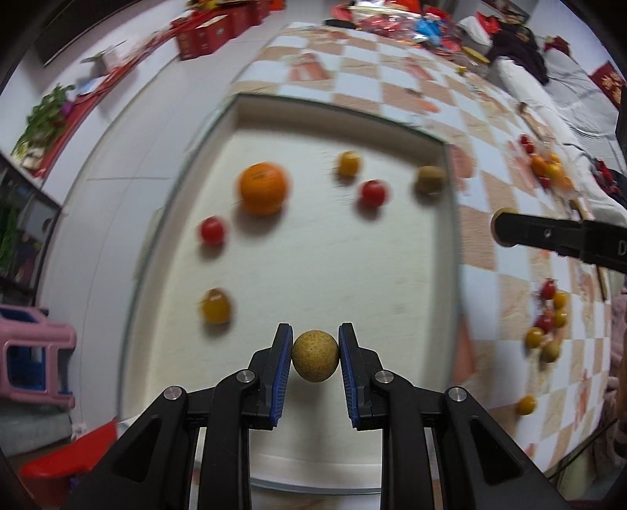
more distant: the small tan round fruit at (315, 356) or the white tray at (450, 251) - the white tray
point (156, 232)/point (457, 196) closer to camera - point (156, 232)
farther one between point (421, 227) and point (201, 156) - point (421, 227)
deeper of point (338, 90) and point (234, 234) - point (338, 90)
Euclidean distance the white tray at (450, 251) to the small tan round fruit at (315, 356) - 12.9cm
camera-to-point (138, 305) distance - 12.2cm
